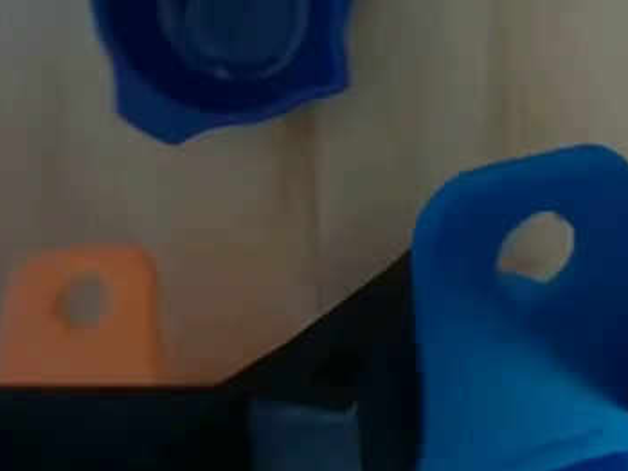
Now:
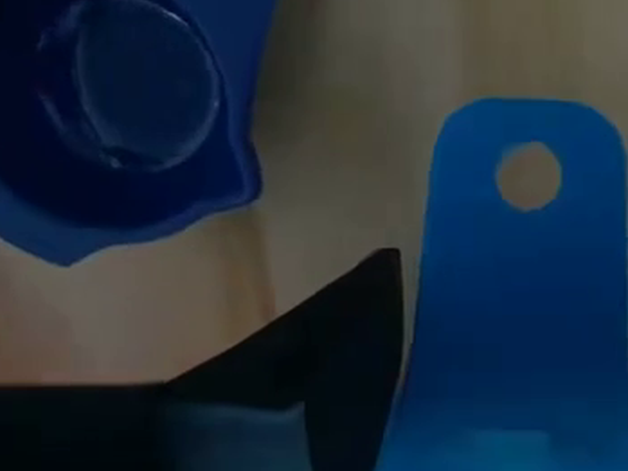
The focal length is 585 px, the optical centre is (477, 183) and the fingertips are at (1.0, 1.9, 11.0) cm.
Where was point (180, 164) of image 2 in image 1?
[273, 74]
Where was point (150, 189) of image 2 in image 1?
[248, 88]
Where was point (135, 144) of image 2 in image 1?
[232, 57]
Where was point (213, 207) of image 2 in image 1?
[312, 94]
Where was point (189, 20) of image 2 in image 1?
out of view
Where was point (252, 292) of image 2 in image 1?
[300, 196]
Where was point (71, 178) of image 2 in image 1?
[184, 75]
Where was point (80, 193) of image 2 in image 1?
[192, 86]
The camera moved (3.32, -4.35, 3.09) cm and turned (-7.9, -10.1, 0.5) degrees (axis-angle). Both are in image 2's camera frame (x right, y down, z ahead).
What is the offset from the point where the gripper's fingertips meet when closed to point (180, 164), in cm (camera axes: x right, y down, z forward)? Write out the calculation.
Match in image 1: (273, 74)
Lens distortion: small
Corrected for the turn = (273, 74) rotated by (7.9, 10.1, -0.5) degrees = (377, -4)
Parallax in x = 377 - 180 = 197 px
Pixels from centre = 377 - 477 = -100 px
Depth = (focal length · move right - pixels from centre · move ahead) / parallax = (585 · 3.32 - (-100) · 3.09) / 197 = (1942.2 - (-309)) / 197 = 2251.2 / 197 = 11.4 cm
Right of the camera = (x - centre x) · depth / focal length = (180 - 477) · 11.4 / 585 = -5.8 cm
Down from the camera = (y - centre y) · depth / focal length = (164 - 183) · 11.4 / 585 = -0.4 cm
Offset = (right, down, depth) - fingertips = (-5.8, -0.4, 11.4) - (1.0, 1.9, 11.0) = (-6.8, -2.3, 0.4) cm
Would the fingertips close on that exact spot? no
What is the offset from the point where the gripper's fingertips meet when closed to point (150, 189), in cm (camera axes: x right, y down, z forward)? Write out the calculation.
Match in image 1: (248, 88)
Lens distortion: small
Corrected for the turn = (248, 88) rotated by (7.9, 10.1, -0.5) degrees = (354, 11)
Parallax in x = 354 - 150 = 204 px
Pixels from centre = 354 - 477 = -123 px
Depth = (focal length · move right - pixels from centre · move ahead) / parallax = (585 · 3.32 - (-123) · 3.09) / 204 = (1942.2 - (-380.07)) / 204 = 2322.27 / 204 = 11.4 cm
Right of the camera = (x - centre x) · depth / focal length = (150 - 477) · 11.4 / 585 = -6.4 cm
Down from the camera = (y - centre y) · depth / focal length = (189 - 183) · 11.4 / 585 = 0.1 cm
Offset = (right, down, depth) - fingertips = (-6.4, 0.1, 11.4) - (1.0, 1.9, 11.0) = (-7.4, -1.8, 0.4) cm
Would the fingertips close on that exact spot? no
